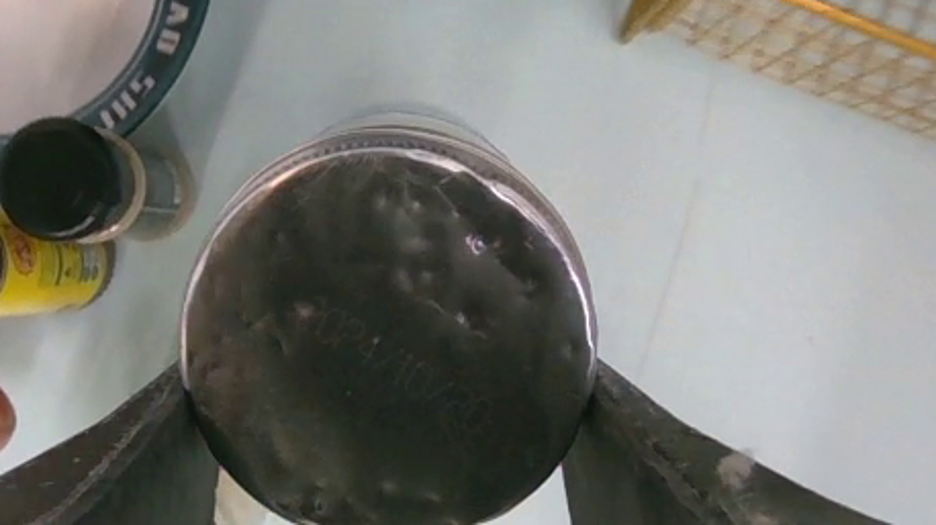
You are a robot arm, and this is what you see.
Question: Poking the black-lidded jar at [90, 186] so it moves away from the image's vertical centre line: right or left side?
(a) right (b) left
Answer: a

Question: At a constant speed, which of the black-lidded jar at [90, 186] or the silver-lidded jar at [391, 344] would the camera reach sooner if heading straight for it?
(a) the silver-lidded jar (b) the black-lidded jar
Answer: a

Question: In image pixels, stepping by dx = x of the silver-lidded jar at [391, 344] minus x of the black-lidded jar at [90, 186] moves you which way, right or left?
(a) right (b) left
Answer: a

Question: If you convert top-origin pixel y to y-up coordinates using y' = height - y, which has the smaller y', the silver-lidded jar at [391, 344] or the black-lidded jar at [90, 186]?
(a) the silver-lidded jar (b) the black-lidded jar
Answer: a

Question: If the black-lidded jar at [90, 186] and the silver-lidded jar at [391, 344] swapped places, would the black-lidded jar at [90, 186] look smaller to the camera afterward?
(a) yes (b) no
Answer: b

